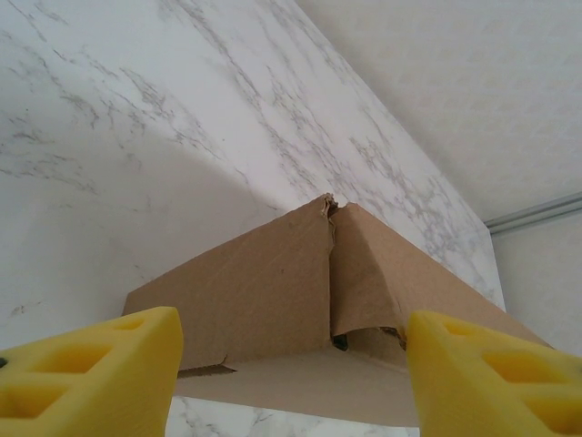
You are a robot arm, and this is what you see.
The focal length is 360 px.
Operator: How far is the point at <157, 79> from the point at <230, 285>? Answer in centimeters. Return JSON.
Robot: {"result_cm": 22.0}
Operator: Distance of the point at <121, 150> relative to the point at <428, 208>? Answer in centimeters. Return JSON.
Robot: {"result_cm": 52.9}
Operator: Which lies at a shorter distance from the camera: the point at <535, 141> or the point at <157, 79>? Return JSON.
Robot: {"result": "point at <157, 79>"}
Operator: the depth at the point at <230, 285>? Answer in centimeters. Return JSON.
Robot: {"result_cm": 13.7}
Operator: Quick one: depth of the point at <60, 207>? Answer in centimeters. Return JSON.
Robot: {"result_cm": 20.5}
